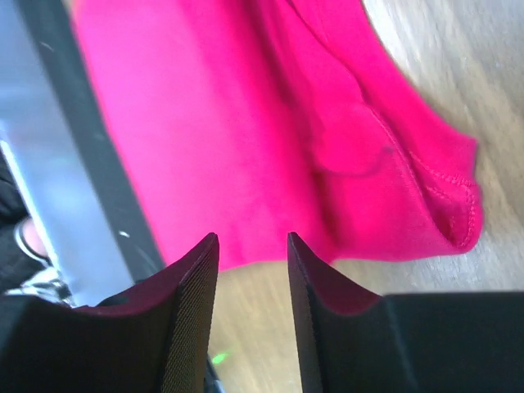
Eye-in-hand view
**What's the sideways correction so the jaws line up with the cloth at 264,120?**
That's 6 mm right.

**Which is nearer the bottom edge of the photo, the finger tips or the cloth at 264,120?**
The finger tips are nearer the bottom of the photo than the cloth at 264,120.

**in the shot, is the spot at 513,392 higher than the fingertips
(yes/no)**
No.

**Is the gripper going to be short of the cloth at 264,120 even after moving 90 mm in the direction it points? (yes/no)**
no

